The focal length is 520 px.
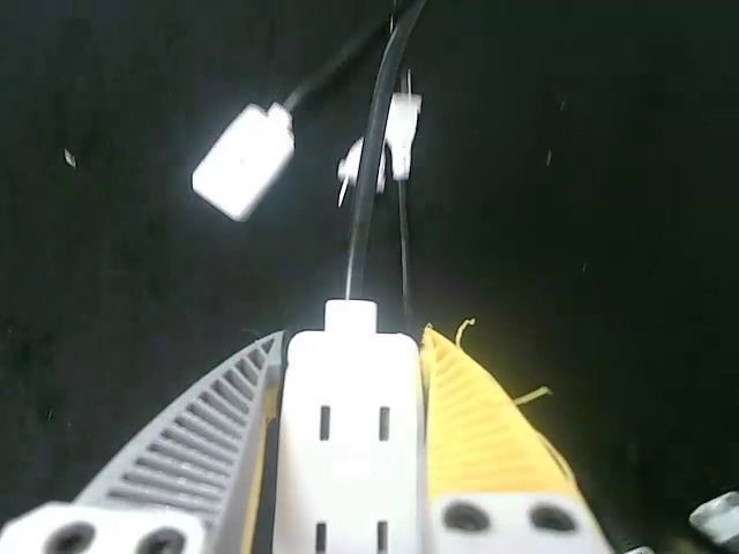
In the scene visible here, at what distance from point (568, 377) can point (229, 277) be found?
0.629 feet

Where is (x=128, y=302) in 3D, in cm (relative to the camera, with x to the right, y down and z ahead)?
(-11.7, 1.7, 27.1)

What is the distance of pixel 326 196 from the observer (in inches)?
10.86

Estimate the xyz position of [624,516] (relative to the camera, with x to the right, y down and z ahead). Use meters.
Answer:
(0.150, 0.138, 0.294)

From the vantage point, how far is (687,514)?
0.969ft

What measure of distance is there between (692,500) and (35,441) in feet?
1.176

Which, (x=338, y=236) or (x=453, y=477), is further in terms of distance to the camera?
(x=338, y=236)

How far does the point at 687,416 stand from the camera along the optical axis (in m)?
0.293

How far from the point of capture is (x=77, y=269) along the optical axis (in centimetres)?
27.0

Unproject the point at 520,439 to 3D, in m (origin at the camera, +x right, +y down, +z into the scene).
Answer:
(0.029, 0.029, 0.091)

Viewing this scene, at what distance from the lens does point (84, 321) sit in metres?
0.271

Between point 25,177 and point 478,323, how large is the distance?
246 millimetres

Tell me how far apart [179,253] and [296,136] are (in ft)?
0.280

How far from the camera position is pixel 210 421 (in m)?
0.096

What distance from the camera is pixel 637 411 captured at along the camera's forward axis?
29.2 centimetres

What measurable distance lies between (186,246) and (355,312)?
0.175 metres

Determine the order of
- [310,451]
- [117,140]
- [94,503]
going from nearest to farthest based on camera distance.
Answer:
1. [94,503]
2. [310,451]
3. [117,140]

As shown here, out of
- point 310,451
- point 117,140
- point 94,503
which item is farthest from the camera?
point 117,140

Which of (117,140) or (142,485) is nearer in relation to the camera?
(142,485)

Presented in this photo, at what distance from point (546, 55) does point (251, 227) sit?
183 mm

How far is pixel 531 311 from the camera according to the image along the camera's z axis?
11.28 inches

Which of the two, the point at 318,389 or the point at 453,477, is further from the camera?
the point at 318,389

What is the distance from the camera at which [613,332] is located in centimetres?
29.0
